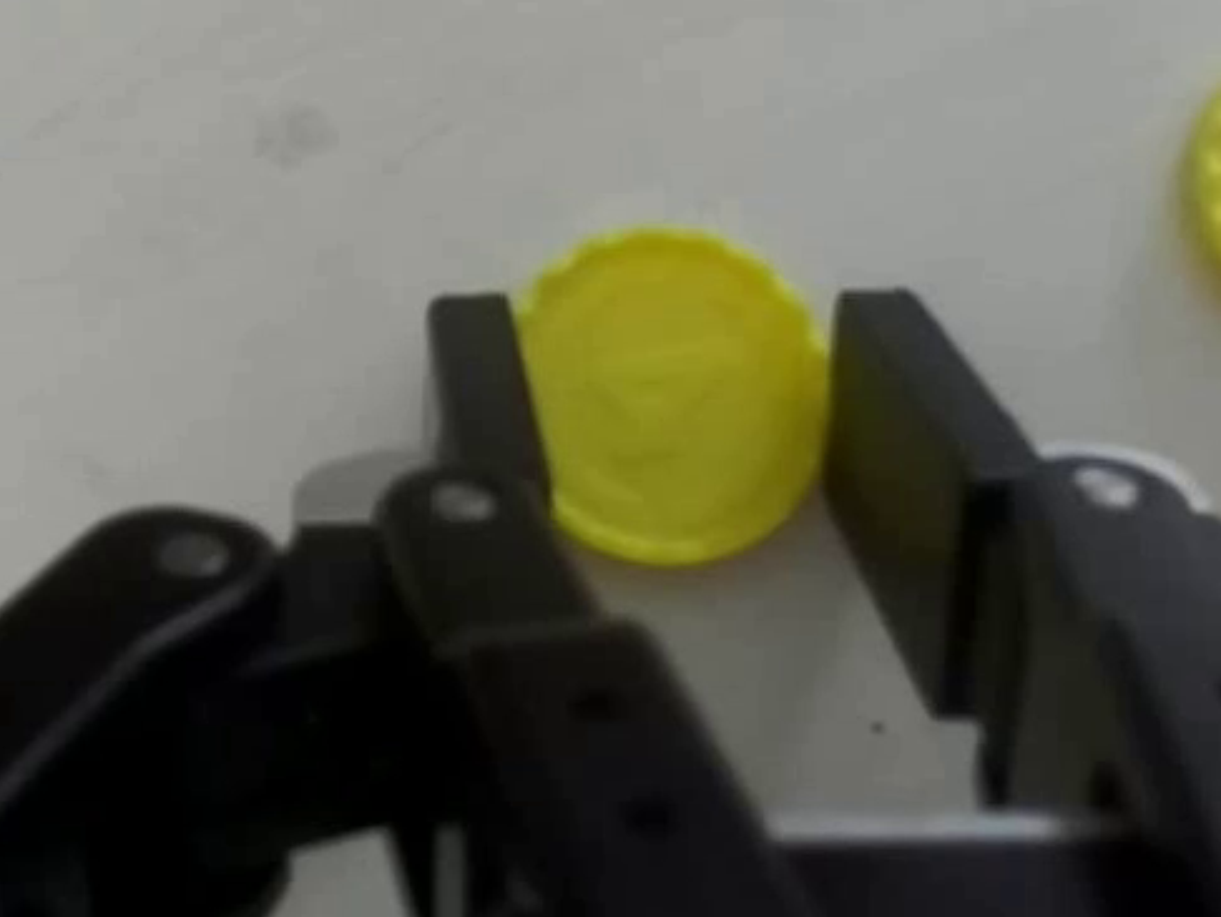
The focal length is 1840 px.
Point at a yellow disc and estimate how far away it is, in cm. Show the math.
Position in the image: (674, 433)
Edge pixels: (649, 227), (717, 562)
Apparent size = sqrt((717 - 649)^2 + (562 - 227)^2) = 342 px
Real size ≈ 3.3 cm
Distance from the camera = focal length * real size / apparent size = 1840 * 3.3 / 342 = 17.8 cm
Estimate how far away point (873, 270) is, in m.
0.182
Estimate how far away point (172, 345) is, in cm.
18.3
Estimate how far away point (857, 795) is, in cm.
17.2
